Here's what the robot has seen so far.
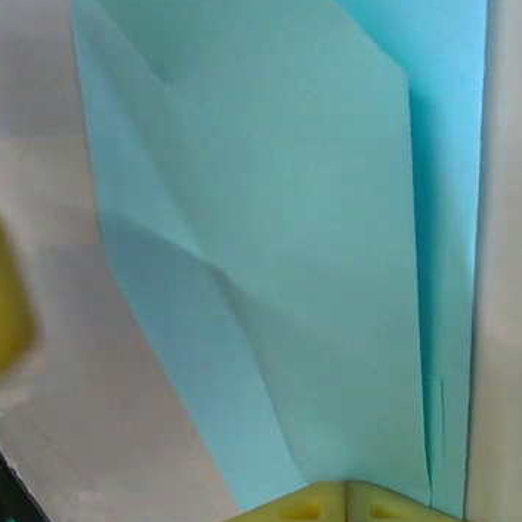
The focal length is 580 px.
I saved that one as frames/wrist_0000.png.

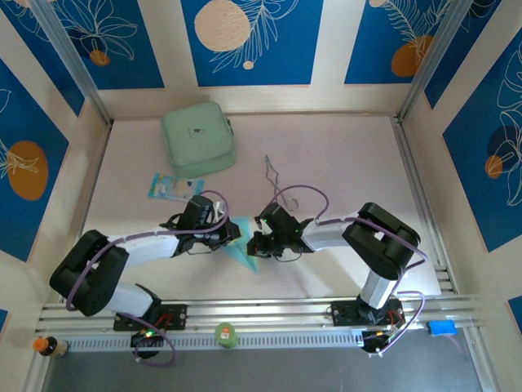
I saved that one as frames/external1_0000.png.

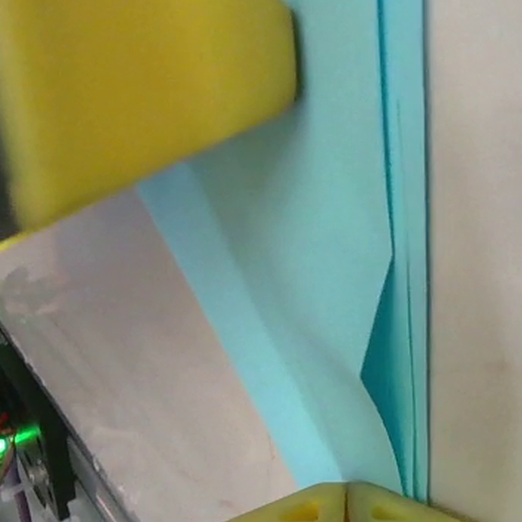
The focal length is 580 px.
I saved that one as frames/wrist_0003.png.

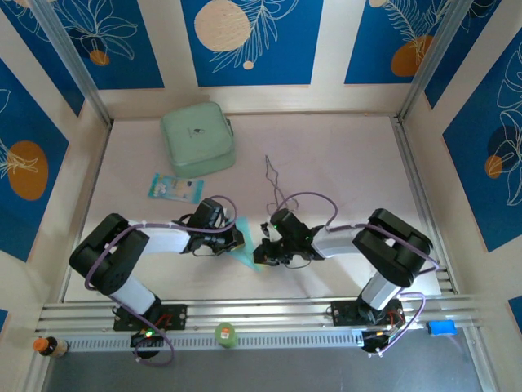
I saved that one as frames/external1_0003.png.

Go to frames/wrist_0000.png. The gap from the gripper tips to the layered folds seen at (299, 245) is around 0.044 meters.
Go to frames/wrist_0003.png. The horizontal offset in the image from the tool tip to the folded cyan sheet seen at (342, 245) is 0.001 meters left.
